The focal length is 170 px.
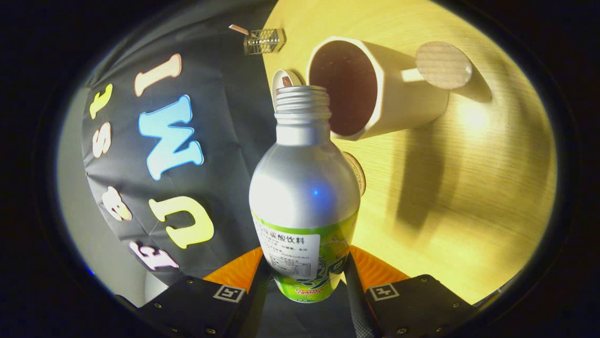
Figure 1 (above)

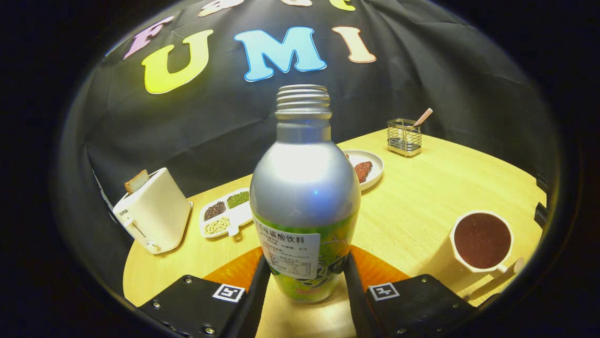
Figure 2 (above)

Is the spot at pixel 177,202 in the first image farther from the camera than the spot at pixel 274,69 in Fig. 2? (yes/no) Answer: yes
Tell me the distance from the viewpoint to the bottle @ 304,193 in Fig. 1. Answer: ~7 centimeters
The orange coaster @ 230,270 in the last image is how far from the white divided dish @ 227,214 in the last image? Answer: ~27 centimeters
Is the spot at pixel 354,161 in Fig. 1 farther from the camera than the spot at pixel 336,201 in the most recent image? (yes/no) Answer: yes
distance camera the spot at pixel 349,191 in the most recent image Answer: ~8 centimeters
